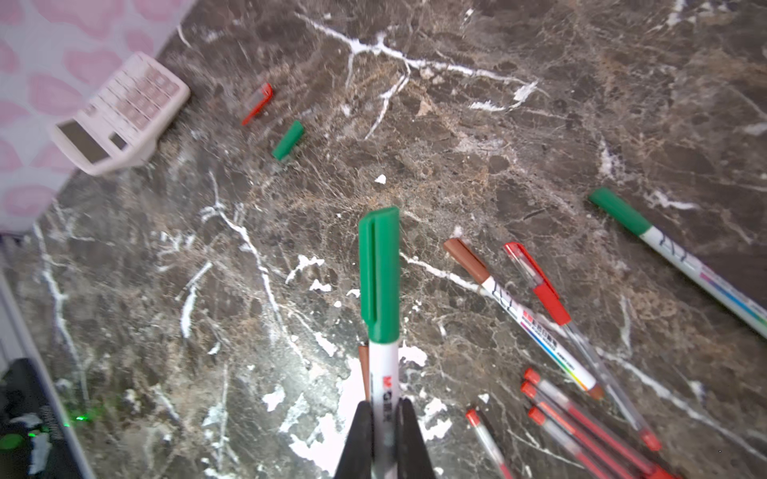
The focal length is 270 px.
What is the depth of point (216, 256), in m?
0.289
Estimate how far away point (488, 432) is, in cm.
20.1
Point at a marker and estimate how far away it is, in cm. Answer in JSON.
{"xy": [699, 268], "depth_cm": 17.7}
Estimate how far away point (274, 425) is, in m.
0.243
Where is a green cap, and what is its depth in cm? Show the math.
Location: (379, 225)
Edges: (378, 210), (380, 343)
Apparent size = sqrt((380 - 378)^2 + (343 - 210)^2) = 133 px
True size: about 4.1 cm
Depth = focal length * true size / apparent size = 270 * 4.1 / 133 = 8.3 cm
